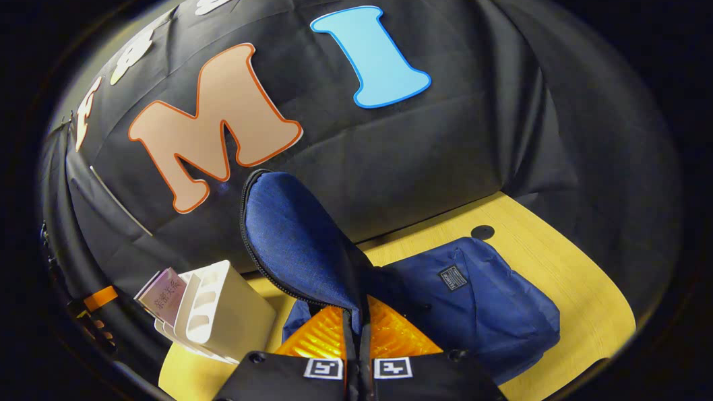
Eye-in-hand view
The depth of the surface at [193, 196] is 44.1 centimeters.
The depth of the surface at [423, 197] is 56.5 centimeters.
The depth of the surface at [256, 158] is 44.1 centimeters.
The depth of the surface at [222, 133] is 39.4 centimeters.
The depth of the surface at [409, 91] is 42.7 centimeters.
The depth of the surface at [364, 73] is 39.7 centimeters.
